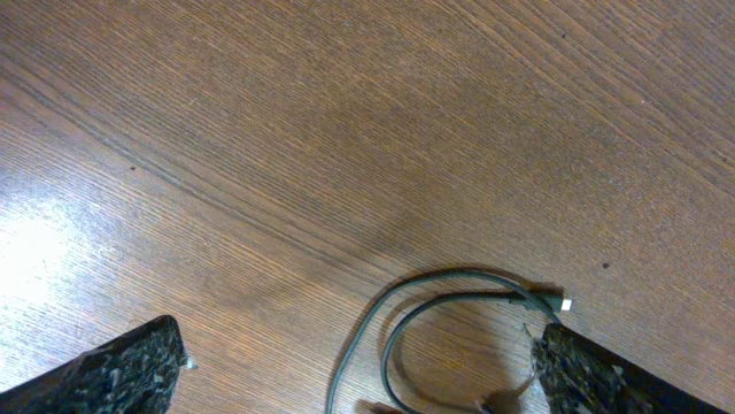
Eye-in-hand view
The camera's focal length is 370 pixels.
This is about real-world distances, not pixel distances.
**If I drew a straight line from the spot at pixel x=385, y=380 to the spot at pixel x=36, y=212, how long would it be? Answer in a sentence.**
The estimated distance from the spot at pixel x=36, y=212 to the spot at pixel x=385, y=380 is 0.240 metres.

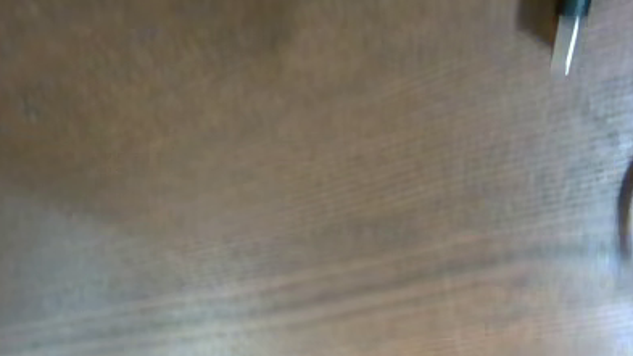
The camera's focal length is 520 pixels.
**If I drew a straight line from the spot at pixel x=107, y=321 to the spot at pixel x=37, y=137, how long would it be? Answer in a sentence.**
The estimated distance from the spot at pixel x=37, y=137 to the spot at pixel x=107, y=321 is 0.096 metres.

